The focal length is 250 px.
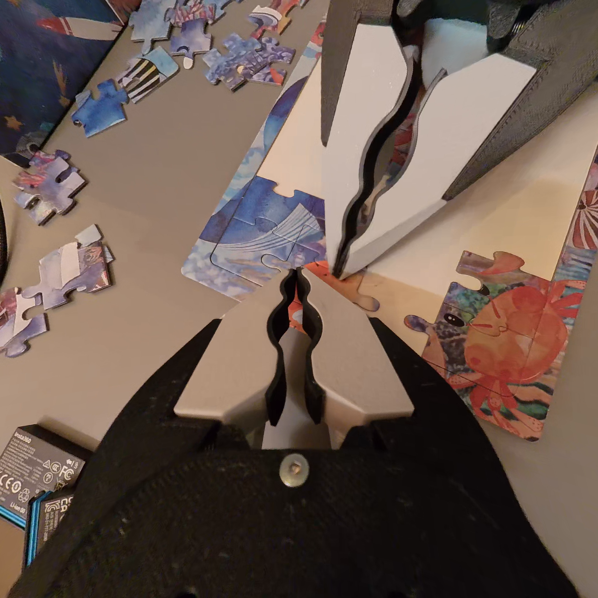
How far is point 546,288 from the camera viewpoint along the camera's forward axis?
0.136 meters

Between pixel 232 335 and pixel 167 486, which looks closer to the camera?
pixel 167 486

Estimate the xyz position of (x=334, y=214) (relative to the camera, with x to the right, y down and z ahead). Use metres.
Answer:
(0.017, -0.042, 0.124)

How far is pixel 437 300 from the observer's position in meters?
0.142

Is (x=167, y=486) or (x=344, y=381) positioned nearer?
(x=167, y=486)

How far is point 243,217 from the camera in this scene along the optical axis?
167 mm

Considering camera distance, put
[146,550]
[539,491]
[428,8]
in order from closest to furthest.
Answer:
[146,550] < [428,8] < [539,491]

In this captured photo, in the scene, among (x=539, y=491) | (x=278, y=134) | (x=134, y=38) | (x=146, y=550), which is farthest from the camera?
(x=134, y=38)

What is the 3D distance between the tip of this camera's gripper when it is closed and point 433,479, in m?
0.118

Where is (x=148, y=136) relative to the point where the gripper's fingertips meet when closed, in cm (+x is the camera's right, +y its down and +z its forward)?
(-11.5, -11.0, 3.8)

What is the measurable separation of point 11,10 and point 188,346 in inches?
10.57

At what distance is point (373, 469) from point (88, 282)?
0.199 meters

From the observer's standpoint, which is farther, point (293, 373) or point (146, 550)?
point (293, 373)

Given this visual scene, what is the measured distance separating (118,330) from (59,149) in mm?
162

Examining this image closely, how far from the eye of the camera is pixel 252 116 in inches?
7.25

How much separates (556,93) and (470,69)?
0.026m

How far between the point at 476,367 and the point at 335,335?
0.094m

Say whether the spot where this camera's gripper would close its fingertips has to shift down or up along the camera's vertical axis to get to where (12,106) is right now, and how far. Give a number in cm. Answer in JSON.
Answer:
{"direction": "up", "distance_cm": 12.4}

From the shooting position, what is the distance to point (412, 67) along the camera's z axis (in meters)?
0.089

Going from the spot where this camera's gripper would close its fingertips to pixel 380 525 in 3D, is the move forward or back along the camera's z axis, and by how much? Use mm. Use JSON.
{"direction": "back", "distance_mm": 110}

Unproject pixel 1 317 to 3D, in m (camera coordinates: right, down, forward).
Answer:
(-0.204, 0.013, 0.172)

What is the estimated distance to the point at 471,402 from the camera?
0.130 meters

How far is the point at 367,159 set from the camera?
0.362 ft

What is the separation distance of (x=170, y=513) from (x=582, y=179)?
238 mm

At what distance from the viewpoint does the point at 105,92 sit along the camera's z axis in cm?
20.3

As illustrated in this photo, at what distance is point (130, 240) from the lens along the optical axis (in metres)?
0.174

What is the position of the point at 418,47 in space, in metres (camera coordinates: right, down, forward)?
(0.048, -0.102, 0.102)
